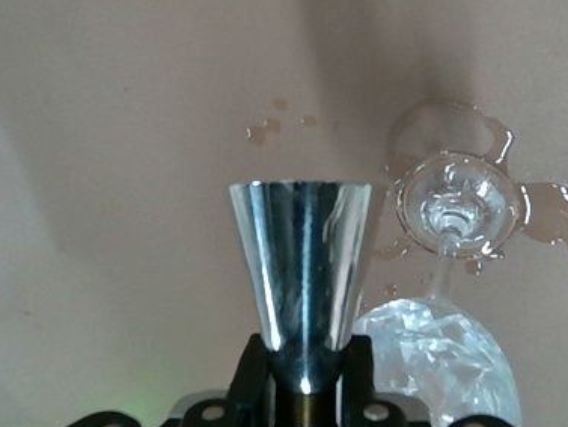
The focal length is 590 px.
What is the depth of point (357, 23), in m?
0.294
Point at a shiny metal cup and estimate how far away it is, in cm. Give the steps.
Position in the image: (302, 228)
Opposite edges: (307, 181), (307, 393)
Size in pixels = 393 − 181 = 212 px
Actual size ≈ 5.0 cm
Depth = focal length × actual size / size in pixels = 590 × 5.0 / 212 = 13.9 cm
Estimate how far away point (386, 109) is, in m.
0.314
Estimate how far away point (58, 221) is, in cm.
43.1
